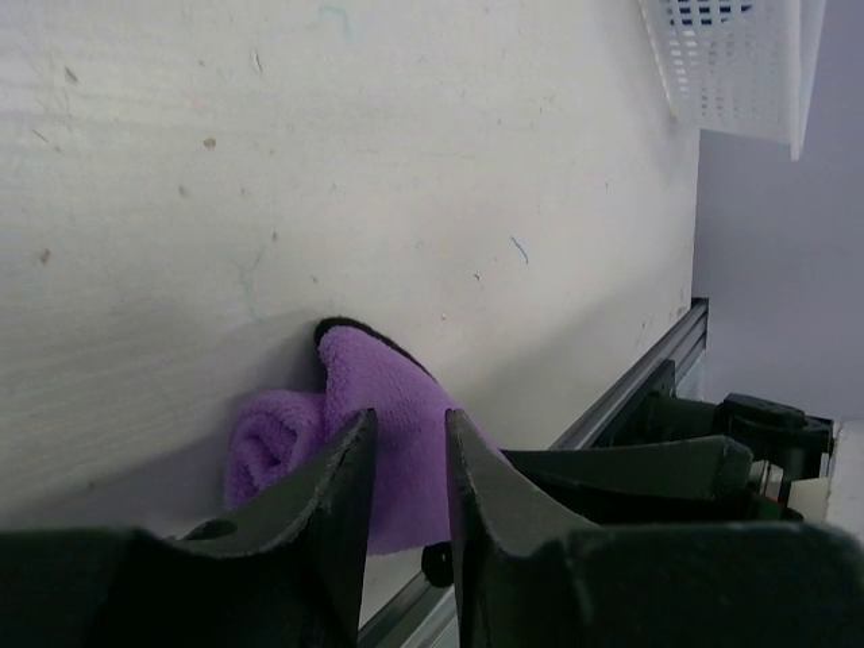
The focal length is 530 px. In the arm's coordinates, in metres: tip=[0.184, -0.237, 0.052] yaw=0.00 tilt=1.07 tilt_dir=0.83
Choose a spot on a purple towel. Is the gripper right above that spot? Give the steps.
Purple towel: pixel (284, 425)
Where the gripper would land: (349, 399)
Error right in the picture ≈ -0.019 m
Error up in the picture ≈ -0.006 m
Picture right, in the arm's axes = (cos(yaw), sin(yaw)) = (cos(0.00), sin(0.00)) = (1.000, 0.000)
Picture up, in the arm's axes = (-sin(yaw), cos(yaw)) = (0.000, 1.000)
Move = error right × picture right + error up × picture up = -0.019 × (1.000, 0.000) + (-0.006) × (0.000, 1.000) = (-0.019, -0.006) m
Goal = tip + move = (0.184, -0.237) + (-0.019, -0.006) = (0.165, -0.243) m
Length of the move = √((-0.019)² + (-0.006)²) = 0.01992 m
Lined up (within 0.02 m)? 0.01992 < 0.02, so yes
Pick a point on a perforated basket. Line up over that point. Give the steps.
Perforated basket: pixel (736, 60)
Where the gripper would land: (349, 399)
Error right in the picture ≈ 0.351 m
Error up in the picture ≈ 0.190 m
Picture right, in the arm's axes = (cos(yaw), sin(yaw)) = (cos(0.00), sin(0.00)) = (1.000, 0.000)
Picture up, in the arm's axes = (-sin(yaw), cos(yaw)) = (0.000, 1.000)
Move = error right × picture right + error up × picture up = 0.351 × (1.000, 0.000) + 0.190 × (0.000, 1.000) = (0.351, 0.190) m
Goal = tip + move = (0.184, -0.237) + (0.351, 0.190) = (0.535, -0.047) m
Length of the move = √(0.351² + 0.190²) = 0.399 m
Lined up to begin with (within 0.02 m)? 0.399 ≥ 0.02, so no
